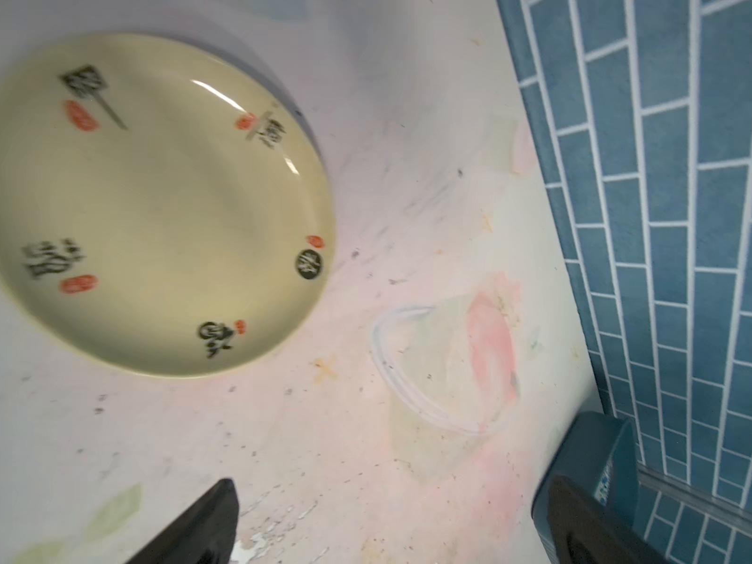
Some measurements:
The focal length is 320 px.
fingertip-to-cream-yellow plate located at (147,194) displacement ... Left 125 millimeters, up 61 millimeters, forward 105 millimeters
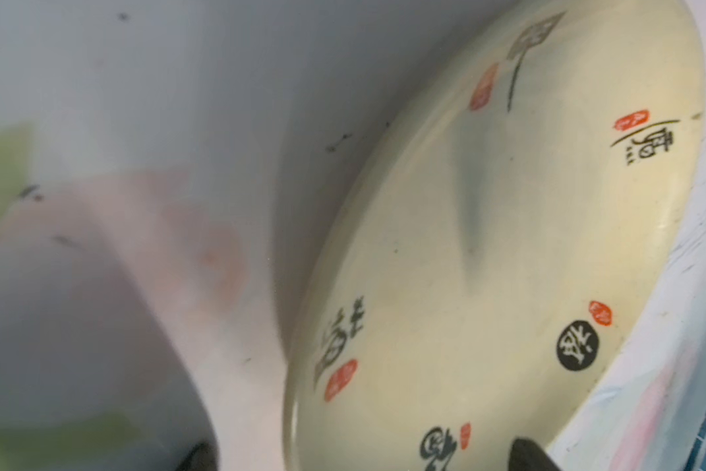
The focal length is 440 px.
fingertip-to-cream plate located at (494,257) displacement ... Right 37 millimeters, up 16 millimeters, forward 43 millimeters
